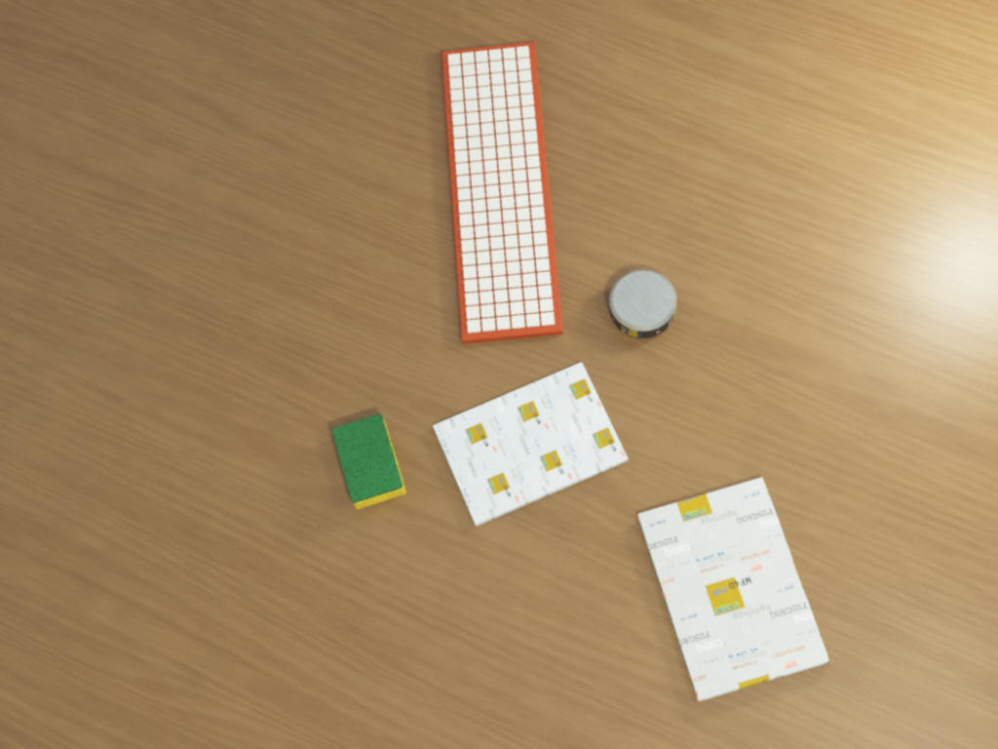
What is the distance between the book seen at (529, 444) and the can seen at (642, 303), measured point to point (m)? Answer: The distance is about 0.23 meters.
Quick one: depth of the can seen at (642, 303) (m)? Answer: About 1.86 meters from the camera.
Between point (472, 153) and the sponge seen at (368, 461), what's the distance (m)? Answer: My estimate is 0.45 meters.
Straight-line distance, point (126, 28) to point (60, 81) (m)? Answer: Roughly 0.12 meters in a straight line.
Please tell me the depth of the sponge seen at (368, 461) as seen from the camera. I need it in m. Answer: 1.82 meters.
